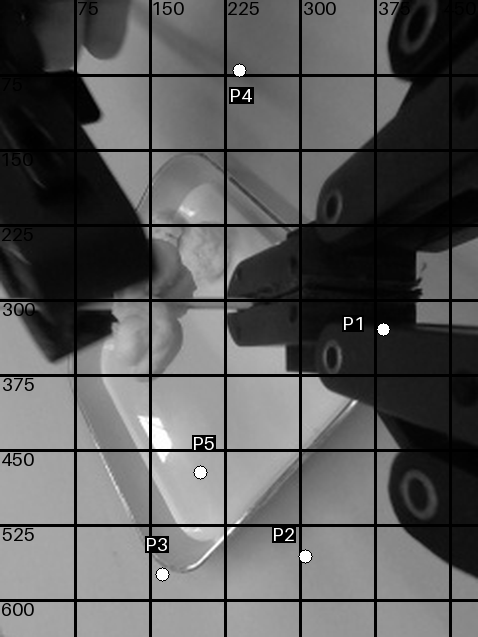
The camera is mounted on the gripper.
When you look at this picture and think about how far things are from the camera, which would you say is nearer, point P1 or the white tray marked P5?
Comparing how far point P1 and the white tray marked P5 are from the camera, the nearer is point P1.

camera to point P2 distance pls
The estimated depth of point P2 from the camera is 159 mm.

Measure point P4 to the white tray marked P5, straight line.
The 3D distance between point P4 and the white tray marked P5 comes to 192 mm.

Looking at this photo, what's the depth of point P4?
The distance from the camera to point P4 comes out to 215 mm.

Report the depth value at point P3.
Point P3 lies at roughly 210 mm from the camera.

